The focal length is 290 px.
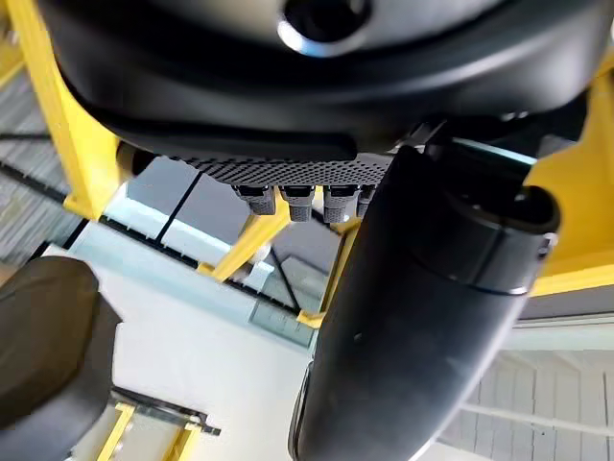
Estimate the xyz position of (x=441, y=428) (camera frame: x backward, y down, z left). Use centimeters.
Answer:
(-7.2, 4.5, -3.0)

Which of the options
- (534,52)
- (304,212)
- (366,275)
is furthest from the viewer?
(304,212)

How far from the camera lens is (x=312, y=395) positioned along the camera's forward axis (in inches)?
3.26

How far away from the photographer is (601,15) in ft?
0.124

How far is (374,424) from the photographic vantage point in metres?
0.072

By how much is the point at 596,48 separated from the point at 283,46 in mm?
46

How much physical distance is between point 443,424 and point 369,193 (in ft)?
0.345

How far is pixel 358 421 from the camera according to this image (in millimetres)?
73

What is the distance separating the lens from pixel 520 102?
0.047 m

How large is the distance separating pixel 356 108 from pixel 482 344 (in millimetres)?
52

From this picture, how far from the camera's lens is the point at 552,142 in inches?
2.00

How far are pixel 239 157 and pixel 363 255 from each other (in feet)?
0.121

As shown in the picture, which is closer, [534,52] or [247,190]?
[534,52]

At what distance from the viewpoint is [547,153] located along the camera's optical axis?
52 millimetres

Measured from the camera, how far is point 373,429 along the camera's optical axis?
2.88 inches

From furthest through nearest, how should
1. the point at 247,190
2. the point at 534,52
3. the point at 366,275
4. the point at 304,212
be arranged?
1. the point at 304,212
2. the point at 247,190
3. the point at 366,275
4. the point at 534,52

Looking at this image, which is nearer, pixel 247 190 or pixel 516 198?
pixel 516 198

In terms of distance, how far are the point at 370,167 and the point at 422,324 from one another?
0.154 feet

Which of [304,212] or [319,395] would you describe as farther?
[304,212]

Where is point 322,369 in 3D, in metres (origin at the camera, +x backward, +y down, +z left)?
(-0.077, 0.033, 0.000)

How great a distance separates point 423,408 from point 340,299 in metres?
0.031

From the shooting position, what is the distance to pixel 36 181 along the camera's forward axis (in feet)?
2.658

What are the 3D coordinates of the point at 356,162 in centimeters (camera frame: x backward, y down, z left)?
(-8.2, -2.2, -1.0)
